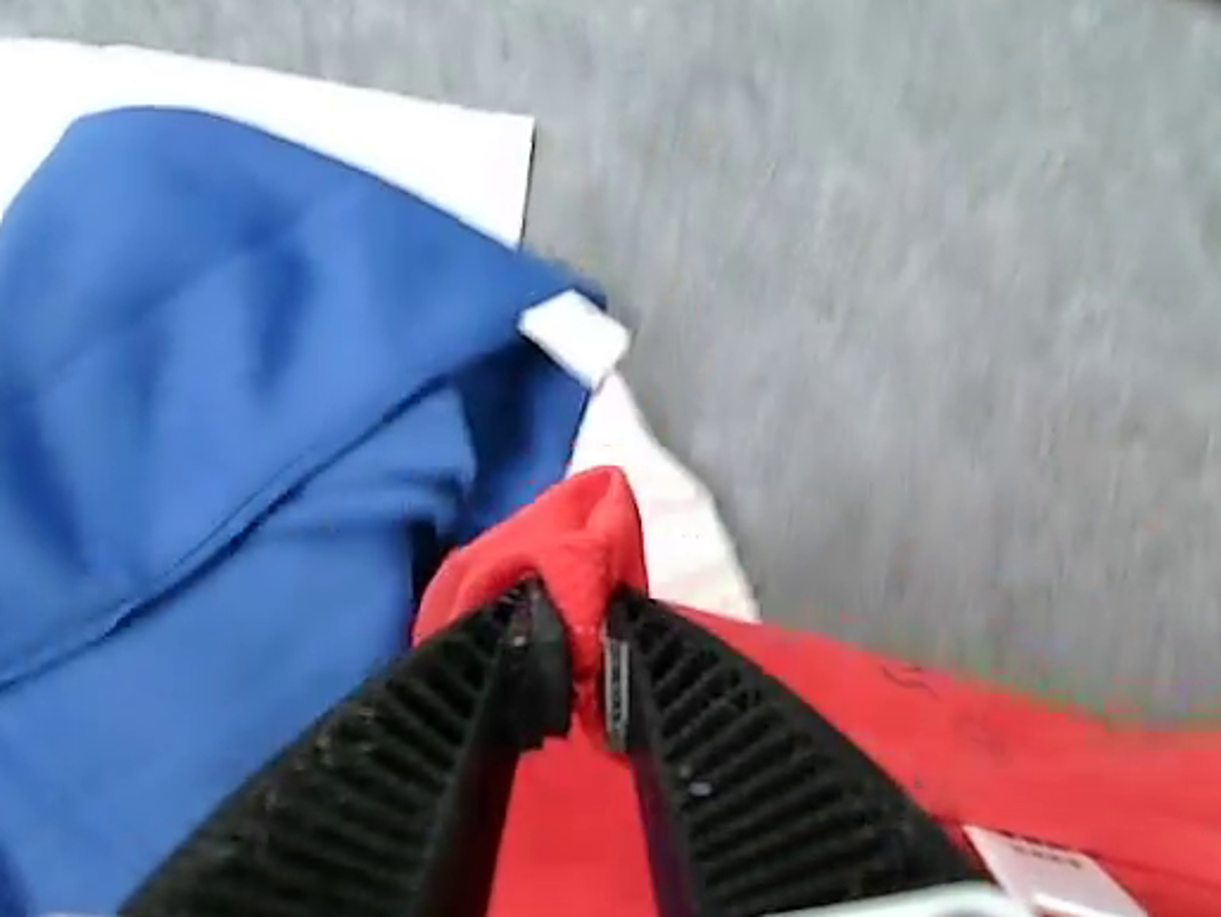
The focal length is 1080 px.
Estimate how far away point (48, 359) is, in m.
0.189
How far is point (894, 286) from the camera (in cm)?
27.3
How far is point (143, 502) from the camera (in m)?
0.185
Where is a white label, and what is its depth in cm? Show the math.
Pixel: (566, 326)
Opposite edges: (553, 360), (596, 306)
Apparent size = √((596 − 553)² + (360 − 306)²) = 69 px
True size ≈ 1.5 cm
Depth = focal length × true size ÷ apparent size = 1080 × 1.5 ÷ 69 = 23.5 cm
